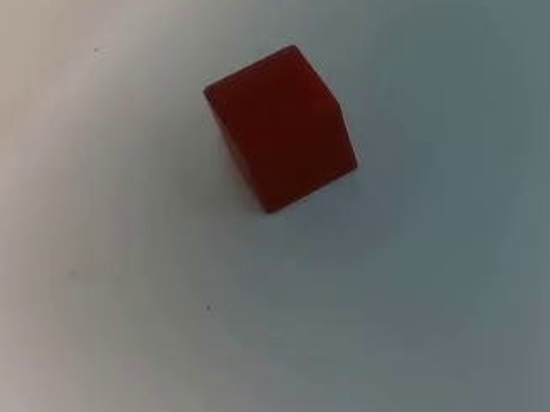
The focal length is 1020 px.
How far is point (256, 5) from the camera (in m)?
0.593
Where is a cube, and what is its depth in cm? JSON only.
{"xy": [276, 111], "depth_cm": 46.4}
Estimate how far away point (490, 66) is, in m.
0.535
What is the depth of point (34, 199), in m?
0.521
